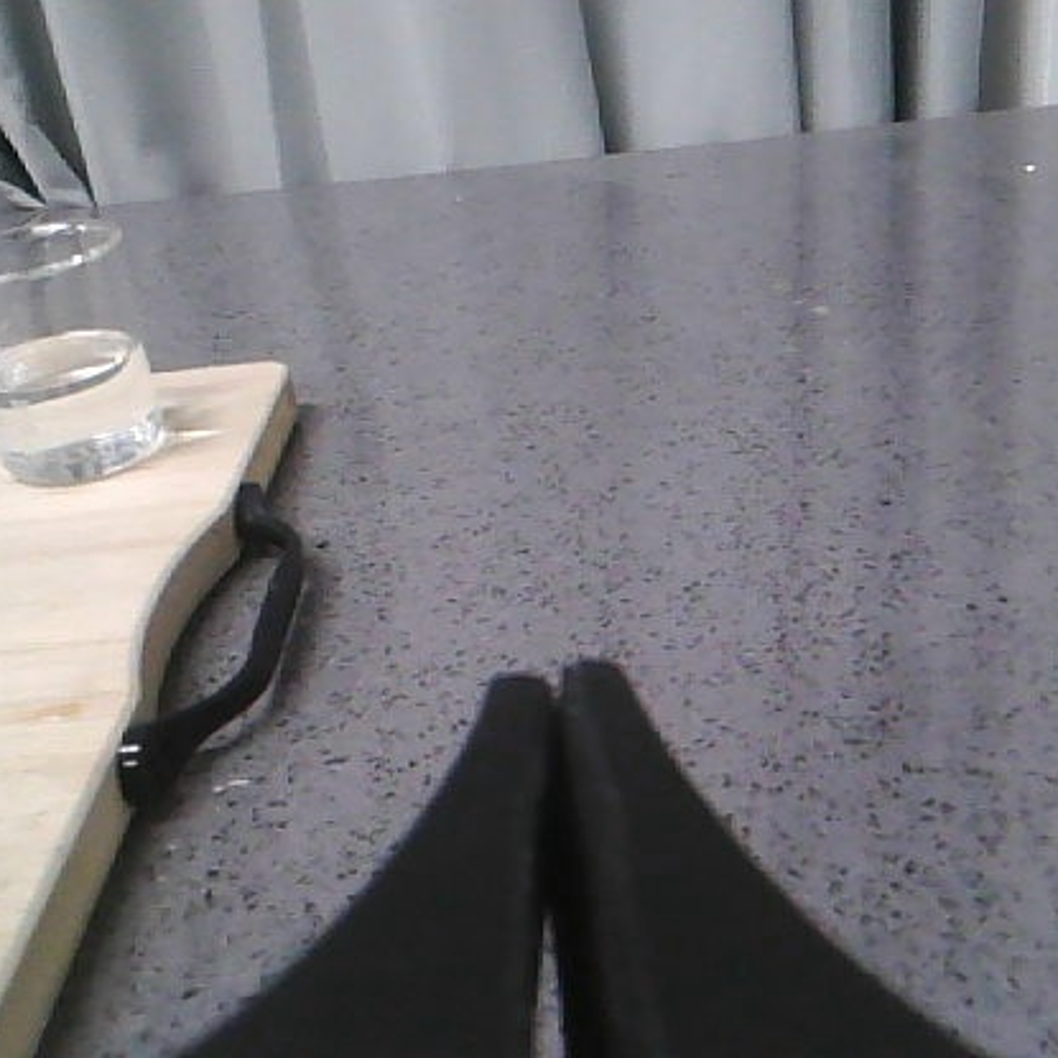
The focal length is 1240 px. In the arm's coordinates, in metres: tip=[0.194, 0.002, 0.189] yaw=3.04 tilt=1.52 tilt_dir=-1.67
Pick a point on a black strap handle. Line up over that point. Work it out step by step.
Black strap handle: pixel (274, 628)
Spot straight below the gripper: below the picture
Gap right in the picture ≈ -0.072 m
Gap up in the picture ≈ 0.139 m
Picture right, in the arm's axes = (cos(yaw), sin(yaw)) = (cos(3.04), sin(3.04)) = (-0.995, 0.101)
Picture up, in the arm's axes = (-sin(yaw), cos(yaw)) = (-0.101, -0.995)
Move = gap right * picture right + gap up * picture up = -0.072 * (-0.995, 0.101) + 0.139 * (-0.101, -0.995) = (0.058, -0.146) m
Goal = tip + move = (0.194, 0.002) + (0.058, -0.146) = (0.252, -0.144) m
Distance to move = sqrt(0.058^2 + (-0.146)^2) = 0.157 m
Lined up already (within 0.02 m)? 0.157 >= 0.02, so no
